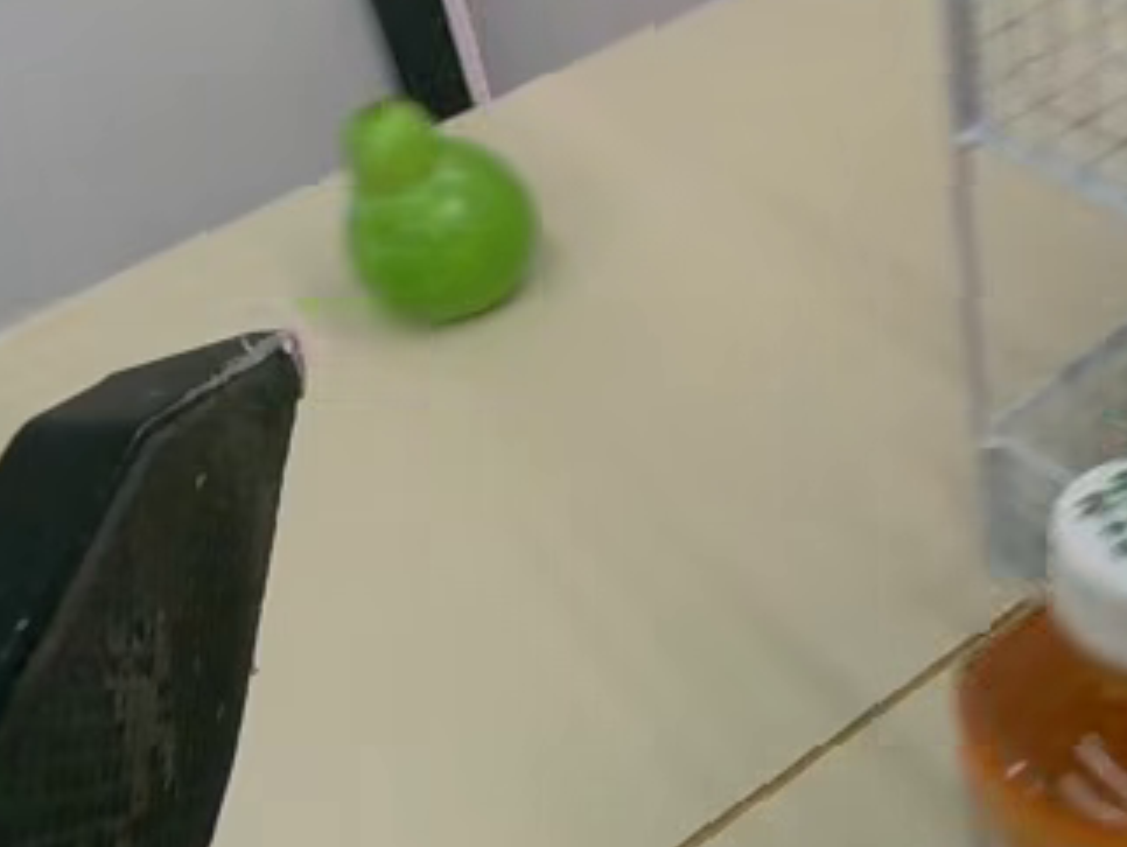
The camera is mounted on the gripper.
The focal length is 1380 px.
the green pear toy - width: 6.8 cm.
measured depth of the green pear toy: 50.6 cm.
